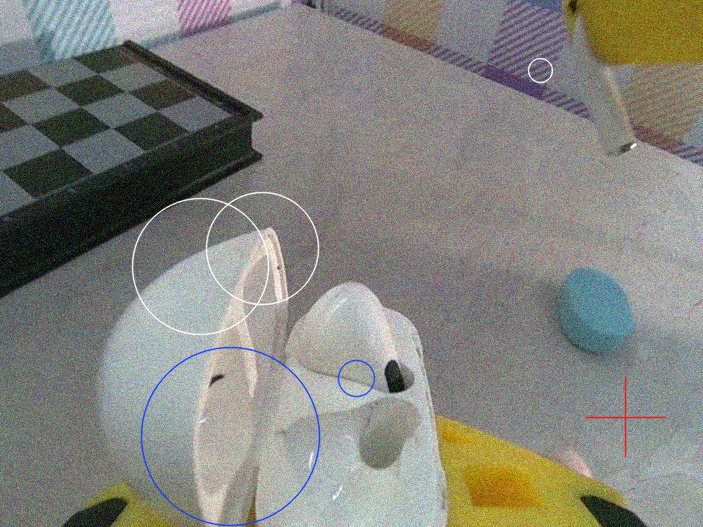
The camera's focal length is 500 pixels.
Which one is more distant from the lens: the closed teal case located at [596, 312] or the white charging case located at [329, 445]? the closed teal case
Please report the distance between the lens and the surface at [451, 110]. 21 inches
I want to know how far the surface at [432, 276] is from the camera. 14 inches
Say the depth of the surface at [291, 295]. 13 inches
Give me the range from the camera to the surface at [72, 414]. 10 inches
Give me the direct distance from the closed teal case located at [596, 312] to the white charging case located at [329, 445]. 12 inches
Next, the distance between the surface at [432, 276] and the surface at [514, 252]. 3 inches
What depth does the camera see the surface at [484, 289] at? 14 inches
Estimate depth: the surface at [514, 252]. 15 inches
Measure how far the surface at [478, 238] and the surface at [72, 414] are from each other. 12 inches
